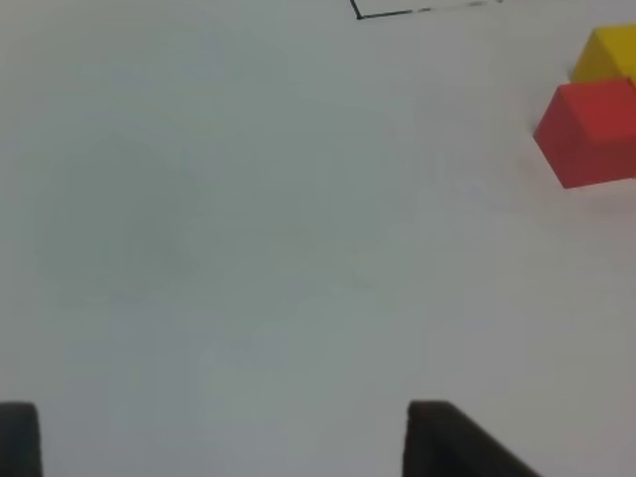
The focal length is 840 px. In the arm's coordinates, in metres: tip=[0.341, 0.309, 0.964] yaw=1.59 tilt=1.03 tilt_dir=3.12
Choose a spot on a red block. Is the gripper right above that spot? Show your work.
Red block: at (593, 131)
Spot straight below the gripper: below the picture
Offset right in the picture ≈ 0.209 m
Offset up in the picture ≈ 0.240 m
Picture right, in the arm's axes = (cos(yaw), sin(yaw)) = (cos(1.59), sin(1.59)) = (-0.019, 1.000)
Picture up, in the arm's axes = (-sin(yaw), cos(yaw)) = (-1.000, -0.019)
Move = offset right · picture right + offset up · picture up = 0.209 · (-0.019, 1.000) + 0.240 · (-1.000, -0.019) = (-0.244, 0.204) m
Target = tip + move = (0.341, 0.309) + (-0.244, 0.204) = (0.097, 0.513) m
Length of the move = √((-0.244)² + 0.204²) = 0.318 m
Lined up (within 0.02 m)? 0.318 ≥ 0.02, so no
